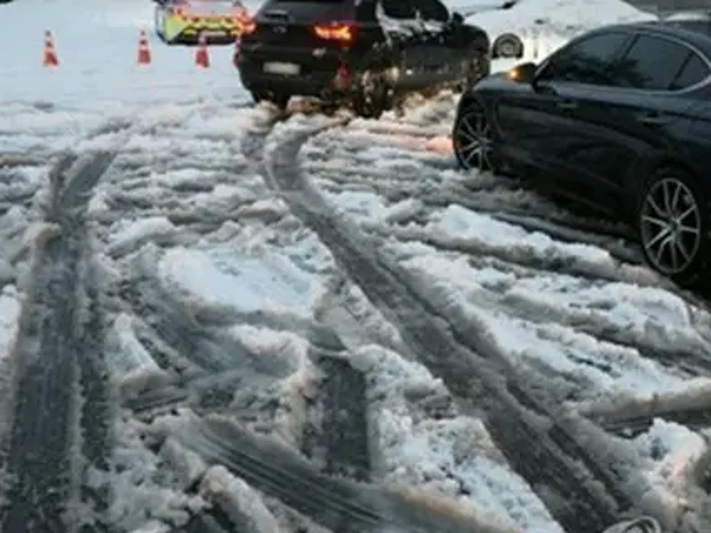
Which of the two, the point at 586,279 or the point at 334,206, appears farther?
the point at 334,206

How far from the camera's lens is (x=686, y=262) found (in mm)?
5501

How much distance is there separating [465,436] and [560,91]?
3913mm

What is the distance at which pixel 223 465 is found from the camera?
11.7ft

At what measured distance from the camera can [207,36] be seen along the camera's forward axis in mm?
20871

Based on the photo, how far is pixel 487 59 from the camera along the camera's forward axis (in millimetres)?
13564

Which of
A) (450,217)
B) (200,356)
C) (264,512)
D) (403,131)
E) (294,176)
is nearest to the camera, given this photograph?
(264,512)

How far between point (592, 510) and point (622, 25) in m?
4.31

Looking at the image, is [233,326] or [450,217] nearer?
[233,326]

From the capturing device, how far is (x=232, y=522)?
3257 millimetres

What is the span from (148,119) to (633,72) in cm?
684

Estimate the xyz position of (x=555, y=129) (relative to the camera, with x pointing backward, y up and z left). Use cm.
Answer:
(-693, 99, -146)

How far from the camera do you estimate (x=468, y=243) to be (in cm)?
632

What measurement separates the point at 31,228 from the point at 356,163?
335 centimetres

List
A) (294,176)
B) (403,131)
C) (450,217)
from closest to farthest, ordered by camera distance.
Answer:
(450,217) → (294,176) → (403,131)

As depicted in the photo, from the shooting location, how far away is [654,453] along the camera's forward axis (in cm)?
363

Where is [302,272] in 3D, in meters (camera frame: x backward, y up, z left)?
(-5.70, -0.03, 0.31)

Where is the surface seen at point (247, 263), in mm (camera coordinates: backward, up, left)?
(-5881, 17, 649)

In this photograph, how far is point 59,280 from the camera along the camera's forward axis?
5.60m

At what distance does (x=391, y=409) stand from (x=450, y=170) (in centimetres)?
494

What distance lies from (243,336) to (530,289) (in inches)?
66.8

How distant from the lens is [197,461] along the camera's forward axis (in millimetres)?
3581

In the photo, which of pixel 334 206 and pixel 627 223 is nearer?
pixel 627 223
